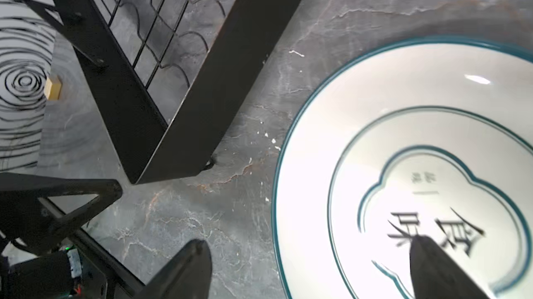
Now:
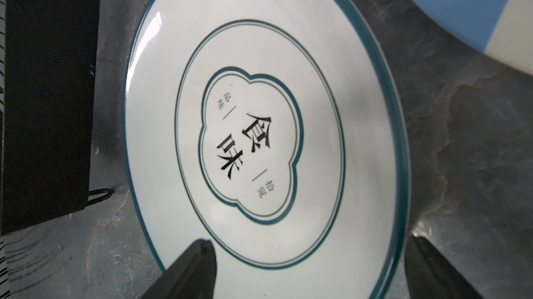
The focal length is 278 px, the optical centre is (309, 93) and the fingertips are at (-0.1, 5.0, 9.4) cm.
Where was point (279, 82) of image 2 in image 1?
[514, 206]
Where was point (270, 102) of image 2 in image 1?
[492, 218]
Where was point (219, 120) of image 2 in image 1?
[407, 192]
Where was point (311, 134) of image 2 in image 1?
out of view
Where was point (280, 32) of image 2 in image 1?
out of view
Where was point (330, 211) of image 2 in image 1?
out of view
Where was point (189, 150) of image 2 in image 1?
[349, 194]
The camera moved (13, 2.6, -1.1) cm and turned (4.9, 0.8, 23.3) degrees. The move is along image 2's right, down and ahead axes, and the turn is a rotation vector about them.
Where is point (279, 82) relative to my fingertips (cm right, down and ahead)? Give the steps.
Match in image 1: (514, 206)
Lens distortion: small
With the camera's turn undone = (514, 206) rotated by (-4.9, -0.8, -23.3) degrees = (546, 140)
Parallax in x = 546 - 279 = 267 px
Pixels from centre = 546 - 309 = 237 px
Depth = (focal length * move right - pixels from centre * move ahead) / parallax = (278 * 13 - 237 * (-1.1)) / 267 = (3614 - (-260.7)) / 267 = 3874.7 / 267 = 14.5 cm
Right of the camera = (x - centre x) * depth / focal length = (279 - 309) * 14.5 / 278 = -1.6 cm
Down from the camera = (y - centre y) * depth / focal length = (82 - 93) * 14.5 / 278 = -0.6 cm
From the fingertips = (right, down, depth) - fingertips = (-1.6, -0.6, 14.5) - (-0.1, 5.0, 9.4) = (-1.5, -5.6, 5.1) cm
Between the fingers? no
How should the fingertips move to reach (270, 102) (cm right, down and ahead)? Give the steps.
Match in image 1: (492, 218)
Lens distortion: small
With the camera's turn undone = (492, 218) rotated by (-4.9, -0.8, -23.3) degrees = (532, 160)
Parallax in x = 532 - 270 = 262 px
Pixels from centre = 532 - 309 = 223 px
Depth = (focal length * move right - pixels from centre * move ahead) / parallax = (278 * 13 - 223 * (-1.1)) / 262 = (3614 - (-245.3)) / 262 = 3859.3 / 262 = 14.7 cm
Right of the camera = (x - centre x) * depth / focal length = (270 - 309) * 14.7 / 278 = -2.1 cm
Down from the camera = (y - centre y) * depth / focal length = (102 - 93) * 14.7 / 278 = 0.5 cm
From the fingertips = (right, down, depth) - fingertips = (-2.1, 0.5, 14.7) - (-0.1, 5.0, 9.4) = (-2.0, -4.5, 5.3) cm
Between the fingers? no
